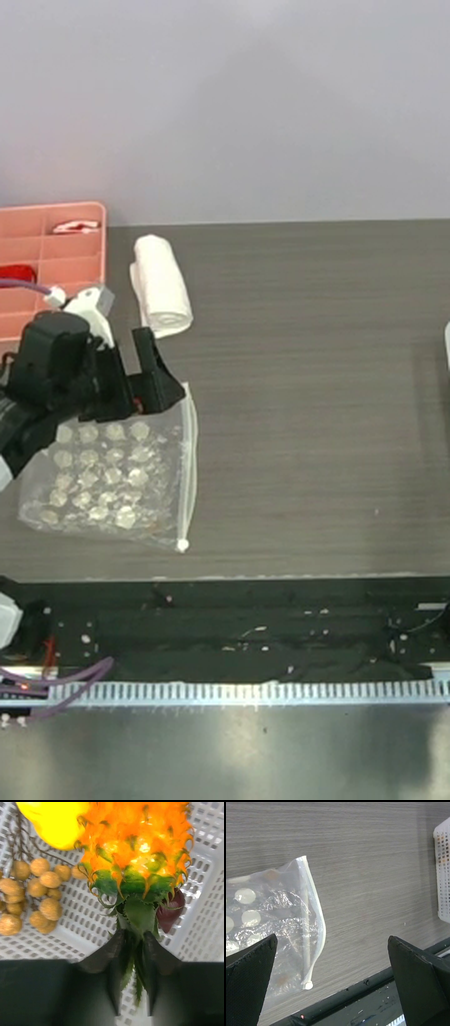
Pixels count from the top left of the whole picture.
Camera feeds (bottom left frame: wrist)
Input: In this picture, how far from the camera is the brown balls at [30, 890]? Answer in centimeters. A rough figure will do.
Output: Estimated at 22 cm.
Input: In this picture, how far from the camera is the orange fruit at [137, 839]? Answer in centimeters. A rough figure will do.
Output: Estimated at 11 cm.
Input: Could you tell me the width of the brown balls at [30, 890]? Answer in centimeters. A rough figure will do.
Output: 2 cm wide.
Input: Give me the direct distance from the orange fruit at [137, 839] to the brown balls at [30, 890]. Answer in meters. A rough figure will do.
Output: ~0.17 m
